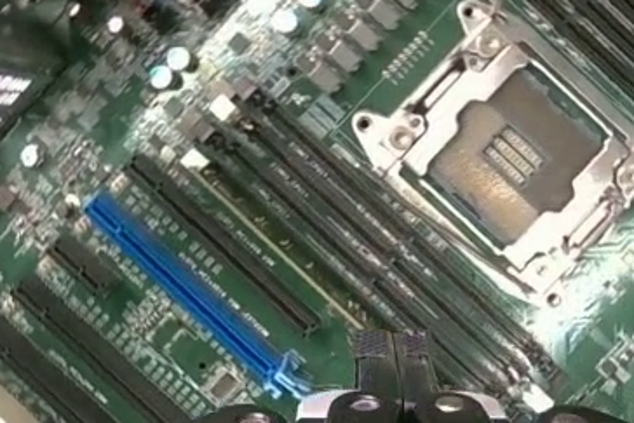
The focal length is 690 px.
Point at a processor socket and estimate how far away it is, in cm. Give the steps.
Position in the image: (507, 150)
Opposite edges: (429, 75), (600, 236)
Span in pixels = sqrt((600 - 429)**2 + (236 - 75)**2) = 235 px
Physical span ~ 8.5 cm
Depth = focal length * physical span / span in pixels = 690 * 8.5 / 235 = 25.0 cm
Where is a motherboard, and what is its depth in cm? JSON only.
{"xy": [450, 108], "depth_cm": 24.6}
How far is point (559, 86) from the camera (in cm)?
24.5
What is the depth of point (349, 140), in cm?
25.2
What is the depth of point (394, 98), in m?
0.25
